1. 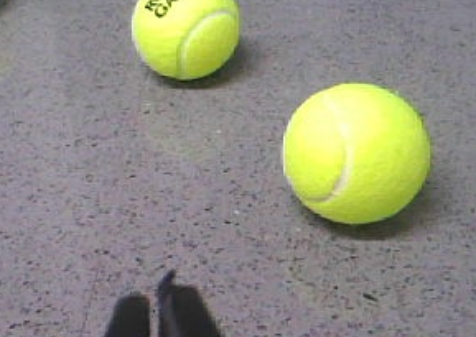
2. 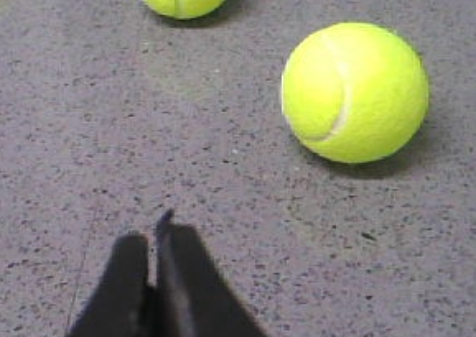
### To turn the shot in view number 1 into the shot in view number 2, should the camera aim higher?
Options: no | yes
no

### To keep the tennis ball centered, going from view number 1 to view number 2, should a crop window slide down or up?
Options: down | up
up

